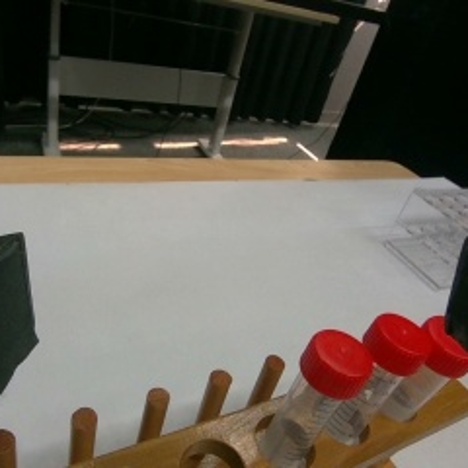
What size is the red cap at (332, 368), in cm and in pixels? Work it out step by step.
Physical size: about 2.2 cm
Endpoints: (318, 391), (354, 337)
Size in pixels = sqrt((354 - 318)^2 + (391 - 337)^2) = 65 px
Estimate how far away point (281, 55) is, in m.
2.424
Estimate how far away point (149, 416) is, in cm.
17.3
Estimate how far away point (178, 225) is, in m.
0.414
